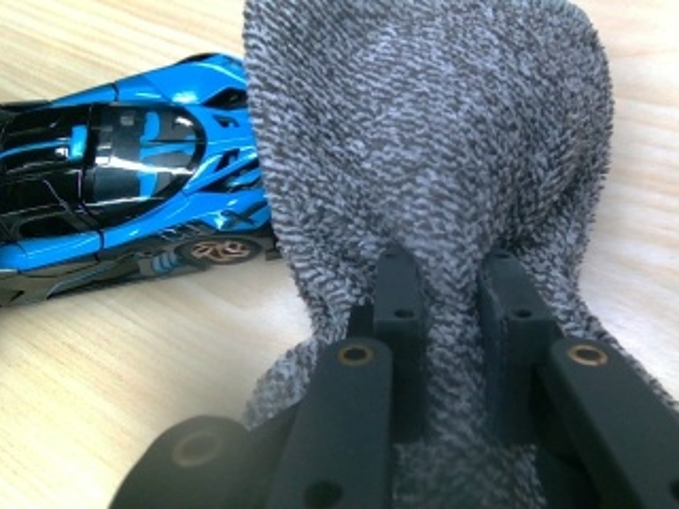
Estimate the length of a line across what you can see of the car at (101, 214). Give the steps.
Actual span: about 6.1 cm
Edges: (80, 91), (114, 283)
Apparent span = sqrt((114 - 80)^2 + (283 - 91)^2) = 195 px
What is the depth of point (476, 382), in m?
0.087
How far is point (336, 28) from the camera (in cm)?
10.2
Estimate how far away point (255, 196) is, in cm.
13.2
